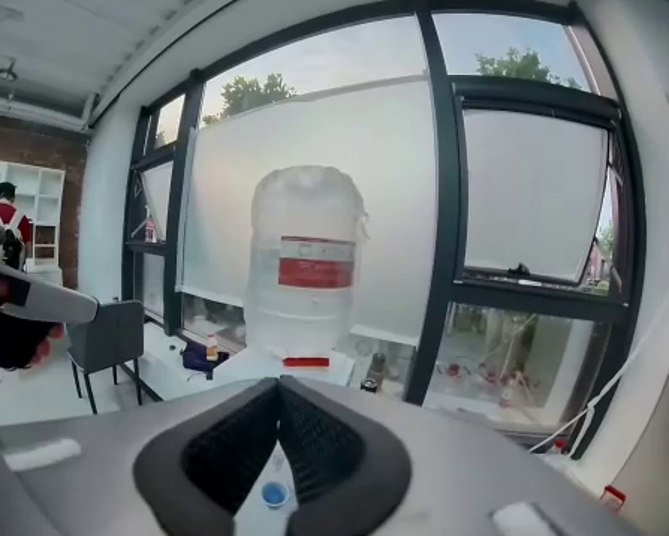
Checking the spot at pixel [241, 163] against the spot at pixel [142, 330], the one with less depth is the spot at pixel [142, 330].
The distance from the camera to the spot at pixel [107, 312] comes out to 715mm.
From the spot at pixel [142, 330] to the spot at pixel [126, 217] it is 1470mm.
